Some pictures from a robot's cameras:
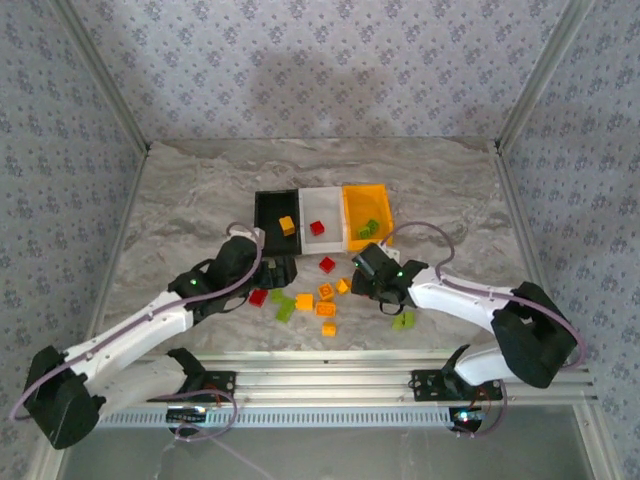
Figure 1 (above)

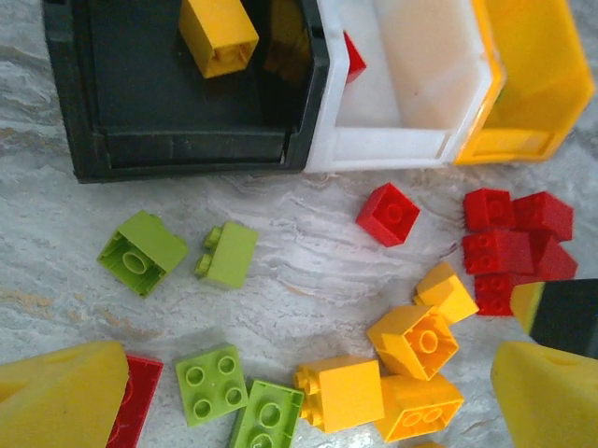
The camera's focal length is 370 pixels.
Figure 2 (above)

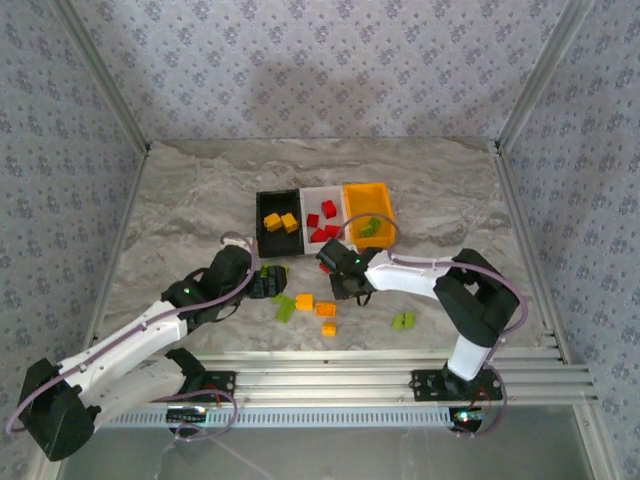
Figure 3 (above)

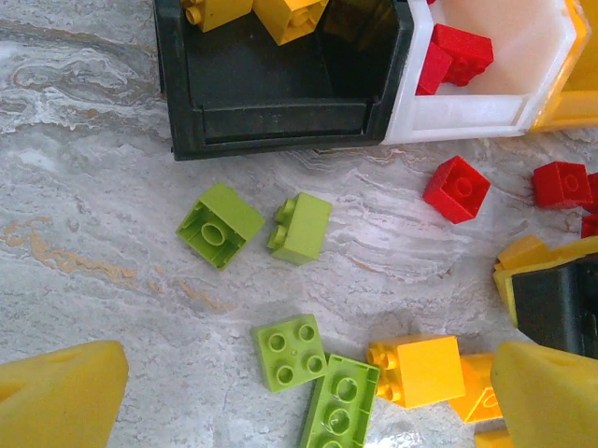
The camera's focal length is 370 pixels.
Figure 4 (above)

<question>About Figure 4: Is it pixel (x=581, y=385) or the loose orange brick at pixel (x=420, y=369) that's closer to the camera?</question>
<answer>Pixel (x=581, y=385).</answer>
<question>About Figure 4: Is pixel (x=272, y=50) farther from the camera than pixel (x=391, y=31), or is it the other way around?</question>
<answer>Pixel (x=272, y=50).</answer>
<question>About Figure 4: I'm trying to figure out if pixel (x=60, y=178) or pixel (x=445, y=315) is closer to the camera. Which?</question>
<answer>Pixel (x=60, y=178).</answer>
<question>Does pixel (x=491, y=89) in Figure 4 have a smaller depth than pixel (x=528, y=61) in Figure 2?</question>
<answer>Yes.</answer>
